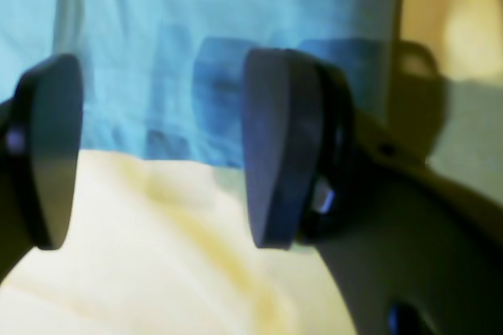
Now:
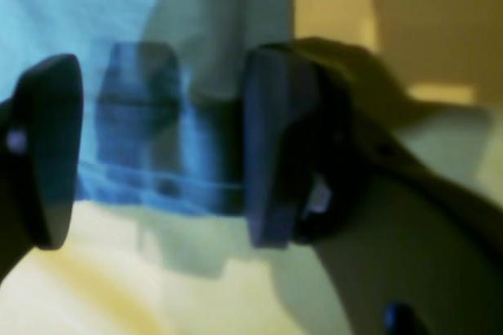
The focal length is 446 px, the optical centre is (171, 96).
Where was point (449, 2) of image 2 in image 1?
out of view
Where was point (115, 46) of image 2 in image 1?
[239, 31]
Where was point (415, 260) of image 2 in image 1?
on the gripper
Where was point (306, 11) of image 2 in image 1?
[410, 15]
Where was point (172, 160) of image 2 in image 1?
hidden
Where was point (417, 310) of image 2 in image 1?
on the gripper
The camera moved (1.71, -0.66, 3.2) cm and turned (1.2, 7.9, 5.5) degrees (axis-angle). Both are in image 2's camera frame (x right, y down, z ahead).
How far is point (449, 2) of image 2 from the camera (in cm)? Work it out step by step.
In image 1: out of view, so can't triangulate
Depth by eye ≈ 10.3 cm
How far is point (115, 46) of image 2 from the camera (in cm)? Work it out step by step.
In image 1: (239, 31)
Lens distortion: small
Corrected for the turn = (239, 31) rotated by (-1.2, -7.9, -5.5) degrees = (171, 38)
Parallax in x = 171 − 115 = 56 px
Pixels from centre = 171 − 171 = 0 px
Depth = (focal length × move right − pixels from centre × move ahead) ÷ parallax = (446 × 1.71 − 0 × 3.2) ÷ 56 = (762.66 − 0) ÷ 56 = 762.66 ÷ 56 = 13.6 cm
